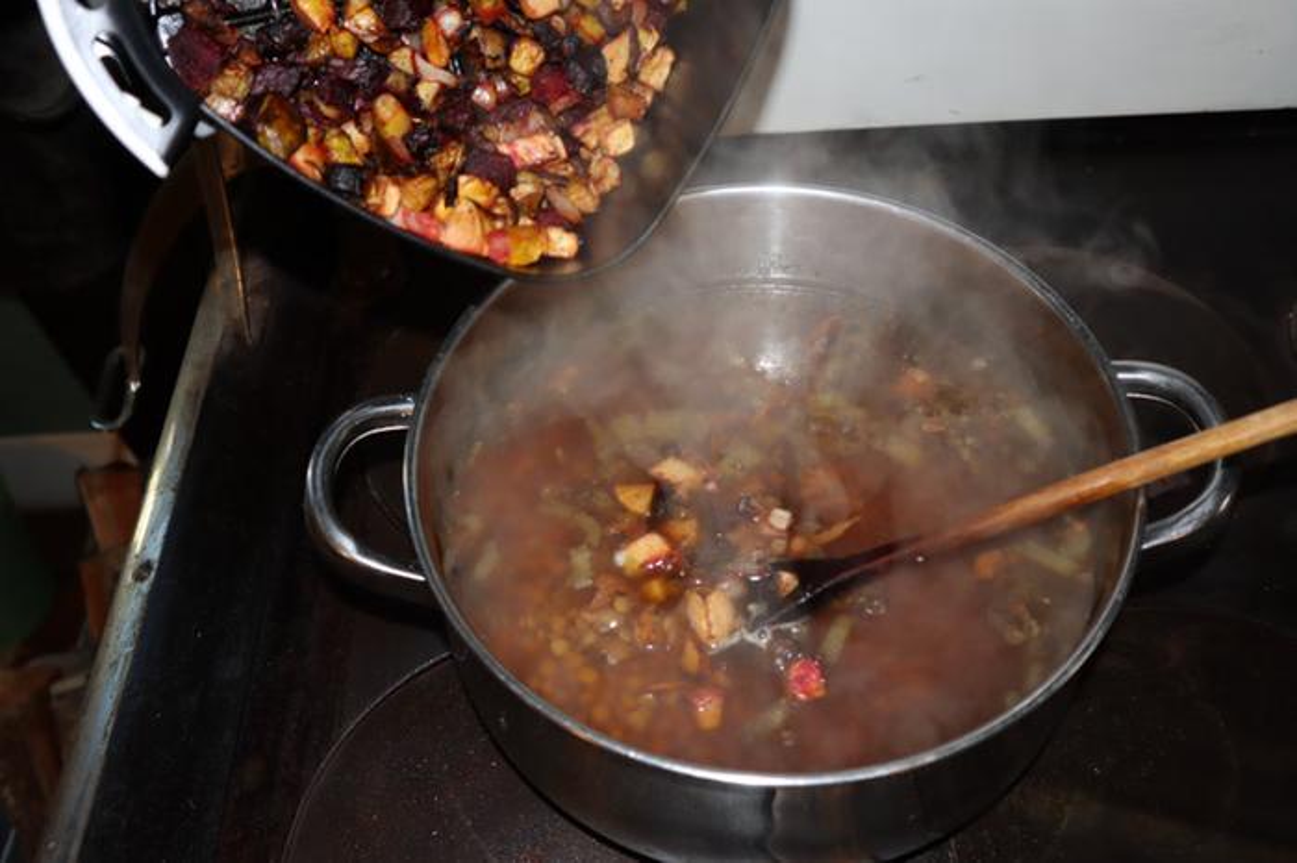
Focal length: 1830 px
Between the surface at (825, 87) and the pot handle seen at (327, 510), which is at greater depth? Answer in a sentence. The surface at (825, 87) sits farther back.
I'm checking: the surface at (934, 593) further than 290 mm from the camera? Yep
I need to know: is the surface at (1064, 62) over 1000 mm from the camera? Nope
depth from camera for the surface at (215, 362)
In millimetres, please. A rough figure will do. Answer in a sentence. The depth is 805 mm.
